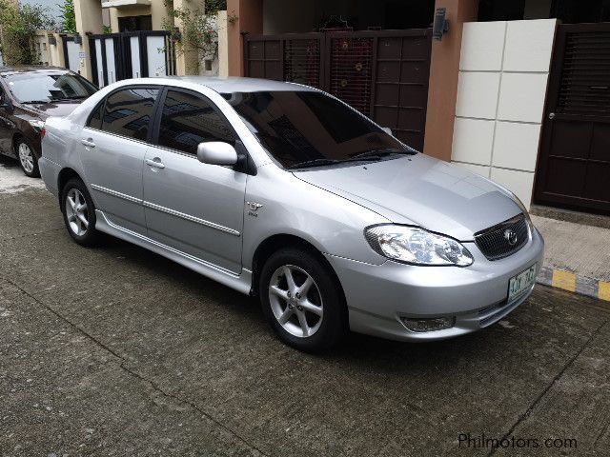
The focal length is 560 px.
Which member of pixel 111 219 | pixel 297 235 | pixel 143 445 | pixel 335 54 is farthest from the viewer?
pixel 335 54

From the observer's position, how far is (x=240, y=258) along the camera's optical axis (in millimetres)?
3643

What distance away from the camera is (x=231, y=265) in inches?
148

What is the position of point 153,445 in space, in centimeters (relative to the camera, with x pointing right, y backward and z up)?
(-70, -260, -101)

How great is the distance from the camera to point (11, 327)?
3.67 m

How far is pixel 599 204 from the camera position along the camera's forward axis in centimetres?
598

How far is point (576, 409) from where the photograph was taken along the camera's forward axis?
9.61ft

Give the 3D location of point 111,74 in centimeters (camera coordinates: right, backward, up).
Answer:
(-465, -1336, 369)

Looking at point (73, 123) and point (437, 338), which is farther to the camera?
point (73, 123)

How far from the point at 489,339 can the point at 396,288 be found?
1.15m

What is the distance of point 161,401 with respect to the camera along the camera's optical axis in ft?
9.59

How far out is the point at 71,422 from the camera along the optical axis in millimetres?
2734

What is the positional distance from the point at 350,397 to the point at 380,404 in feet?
0.54

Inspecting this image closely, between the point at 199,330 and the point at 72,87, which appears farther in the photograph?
the point at 72,87

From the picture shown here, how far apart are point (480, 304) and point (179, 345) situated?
1.84 metres

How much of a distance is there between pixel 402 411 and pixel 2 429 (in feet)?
6.46

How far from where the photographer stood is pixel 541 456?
2.58 meters

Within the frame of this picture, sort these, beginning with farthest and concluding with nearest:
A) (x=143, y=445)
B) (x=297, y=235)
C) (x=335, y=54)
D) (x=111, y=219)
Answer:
(x=335, y=54)
(x=111, y=219)
(x=297, y=235)
(x=143, y=445)

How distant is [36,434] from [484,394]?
230 centimetres

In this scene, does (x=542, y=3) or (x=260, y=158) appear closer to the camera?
(x=260, y=158)

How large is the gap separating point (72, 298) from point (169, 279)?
29.6 inches

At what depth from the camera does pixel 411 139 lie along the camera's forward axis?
7.42 meters

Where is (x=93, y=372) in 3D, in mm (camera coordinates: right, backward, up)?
(-1199, -3164, -820)
